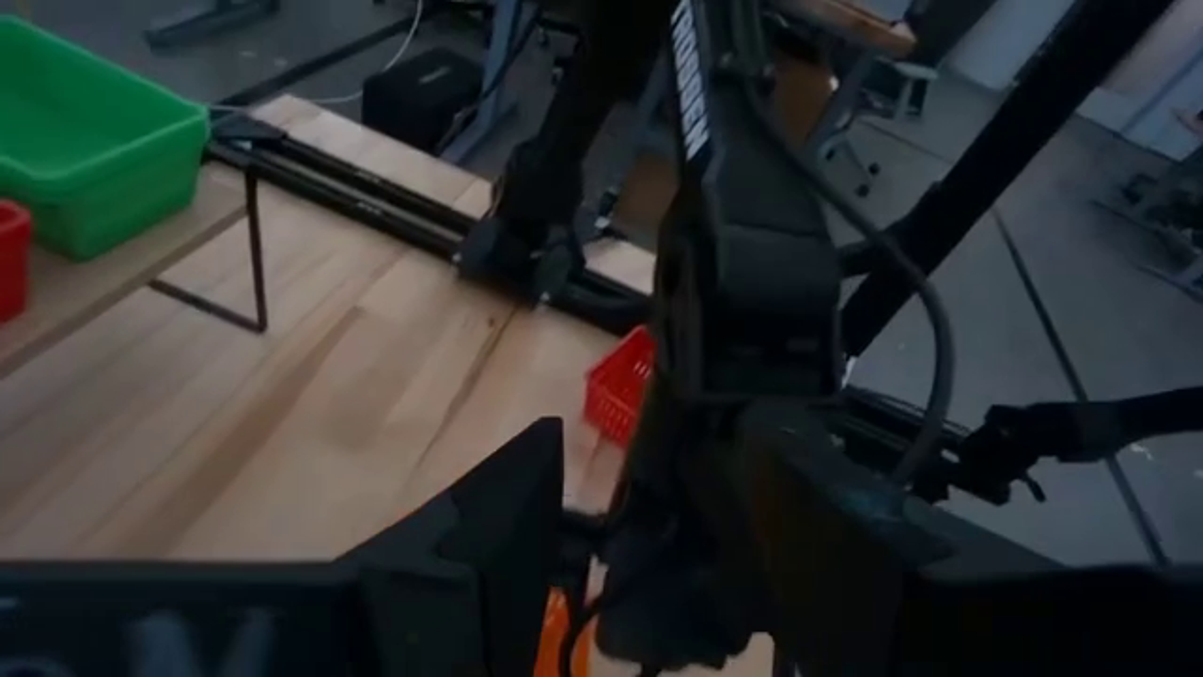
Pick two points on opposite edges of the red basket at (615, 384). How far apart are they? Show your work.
Real span ~ 10.4 cm
Opposite edges: (603, 433), (628, 334)
Span in the image = sqrt((628 - 603)**2 + (433 - 334)**2) = 102 px
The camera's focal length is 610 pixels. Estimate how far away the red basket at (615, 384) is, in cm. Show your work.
Distance from the camera = focal length * real span / span in the image = 610 * 10.4 / 102 = 62.2 cm
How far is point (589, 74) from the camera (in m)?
0.48
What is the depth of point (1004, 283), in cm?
346.4
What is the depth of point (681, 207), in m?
0.27
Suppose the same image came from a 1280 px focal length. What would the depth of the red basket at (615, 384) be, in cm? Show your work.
Distance from the camera = focal length * real span / span in the image = 1280 * 10.4 / 102 = 130.5 cm
